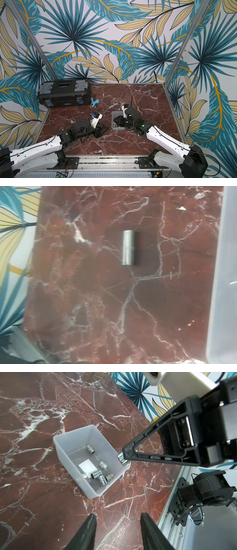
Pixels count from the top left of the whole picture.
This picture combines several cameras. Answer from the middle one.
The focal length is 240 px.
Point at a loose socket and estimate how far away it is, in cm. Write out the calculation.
Position in the image: (129, 248)
Edges: (128, 265), (128, 230)
Apparent size = 265 − 230 = 35 px
Physical size ≈ 4.7 cm
Distance from the camera = focal length × physical size ÷ apparent size = 240 × 4.7 ÷ 35 = 32.2 cm
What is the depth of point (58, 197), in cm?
55.1
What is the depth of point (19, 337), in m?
0.628
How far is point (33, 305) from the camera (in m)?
0.593
